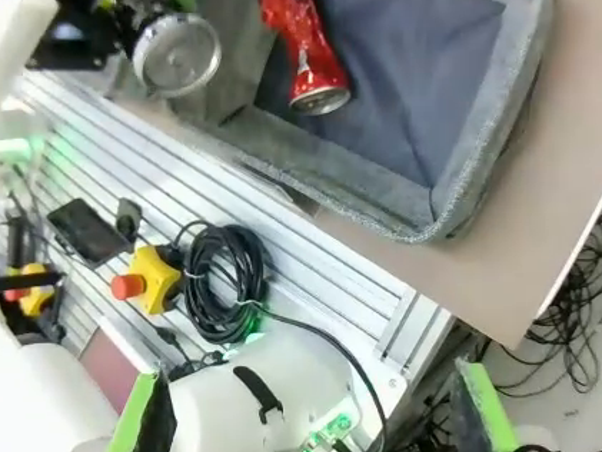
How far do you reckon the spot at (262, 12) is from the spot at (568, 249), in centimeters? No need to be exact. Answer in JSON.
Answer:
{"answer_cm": 33}
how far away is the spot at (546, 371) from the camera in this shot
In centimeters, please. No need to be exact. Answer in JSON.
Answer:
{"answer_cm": 122}
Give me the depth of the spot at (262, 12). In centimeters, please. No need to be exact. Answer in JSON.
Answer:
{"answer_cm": 44}
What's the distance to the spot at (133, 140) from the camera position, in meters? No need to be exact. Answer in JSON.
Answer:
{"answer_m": 0.82}
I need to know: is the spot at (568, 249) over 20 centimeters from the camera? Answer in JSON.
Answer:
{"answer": true}
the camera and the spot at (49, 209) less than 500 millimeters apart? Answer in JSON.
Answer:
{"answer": false}
